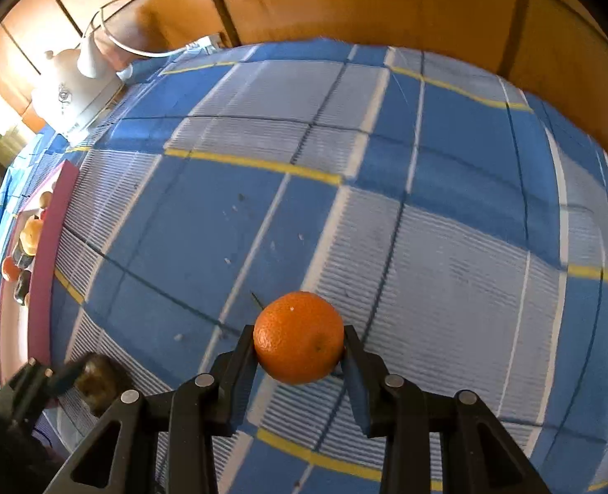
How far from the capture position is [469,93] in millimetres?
179

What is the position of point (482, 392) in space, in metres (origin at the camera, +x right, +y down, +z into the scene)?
(0.100, 0.078, 0.097)

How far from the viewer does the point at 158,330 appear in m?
0.138

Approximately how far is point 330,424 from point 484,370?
90 millimetres

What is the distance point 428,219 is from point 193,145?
196 millimetres

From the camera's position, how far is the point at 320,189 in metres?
0.159

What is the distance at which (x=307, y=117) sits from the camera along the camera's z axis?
7.36 inches

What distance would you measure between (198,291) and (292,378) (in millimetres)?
84

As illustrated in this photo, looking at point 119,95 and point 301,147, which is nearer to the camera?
point 301,147

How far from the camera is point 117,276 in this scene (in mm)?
159

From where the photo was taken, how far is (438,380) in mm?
106

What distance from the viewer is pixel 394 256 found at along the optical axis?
0.445ft

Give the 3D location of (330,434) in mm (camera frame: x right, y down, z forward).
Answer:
(14, 94, 103)

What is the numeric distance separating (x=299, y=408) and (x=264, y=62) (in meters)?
0.326

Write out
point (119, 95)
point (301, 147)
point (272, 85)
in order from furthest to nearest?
1. point (119, 95)
2. point (272, 85)
3. point (301, 147)

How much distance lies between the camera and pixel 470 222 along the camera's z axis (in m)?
0.135

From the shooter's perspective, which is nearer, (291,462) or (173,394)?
(173,394)

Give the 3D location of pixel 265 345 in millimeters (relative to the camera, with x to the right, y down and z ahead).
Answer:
(-15, 39, 95)

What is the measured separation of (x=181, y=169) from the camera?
0.188 meters

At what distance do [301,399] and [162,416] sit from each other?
0.244ft

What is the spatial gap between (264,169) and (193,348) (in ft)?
0.417

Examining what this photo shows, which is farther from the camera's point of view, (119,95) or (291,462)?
(119,95)

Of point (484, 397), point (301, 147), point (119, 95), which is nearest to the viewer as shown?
point (484, 397)
